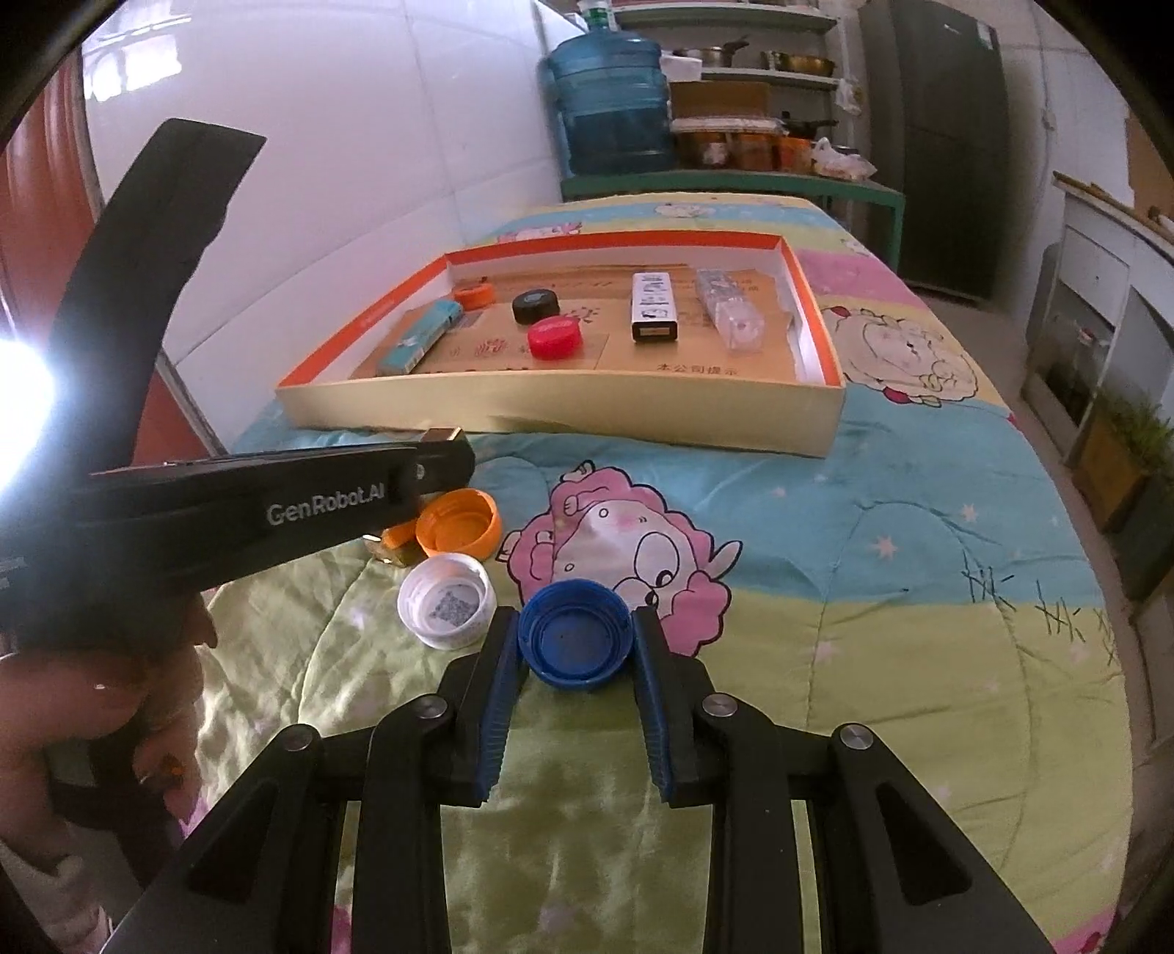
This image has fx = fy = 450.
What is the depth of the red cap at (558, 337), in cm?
24.2
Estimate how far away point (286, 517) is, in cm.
6.9
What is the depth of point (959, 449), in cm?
15.1
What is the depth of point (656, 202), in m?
0.566
